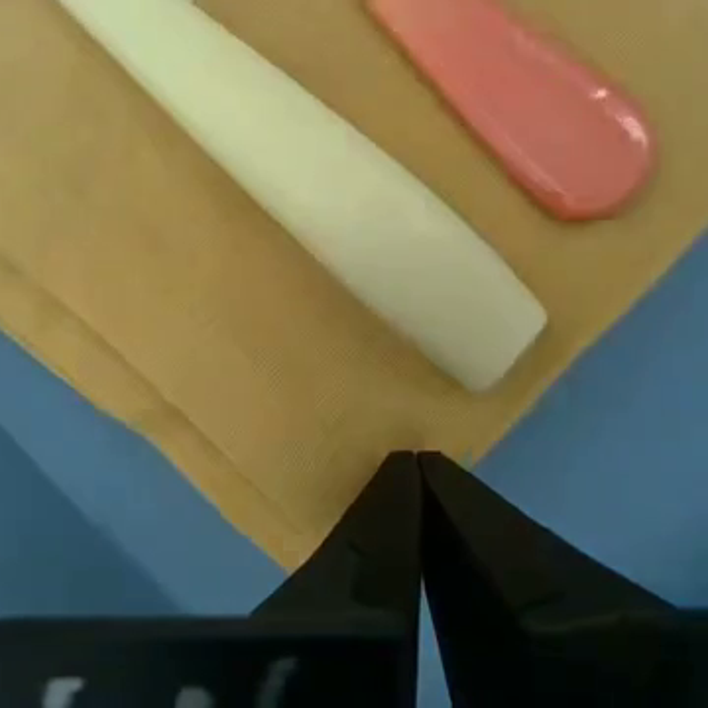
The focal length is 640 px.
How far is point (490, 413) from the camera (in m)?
0.112
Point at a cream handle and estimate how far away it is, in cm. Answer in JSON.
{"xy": [307, 187], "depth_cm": 9.8}
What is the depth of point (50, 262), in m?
0.105
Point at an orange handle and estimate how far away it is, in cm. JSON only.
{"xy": [514, 99], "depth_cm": 10.1}
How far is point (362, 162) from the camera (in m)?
0.097
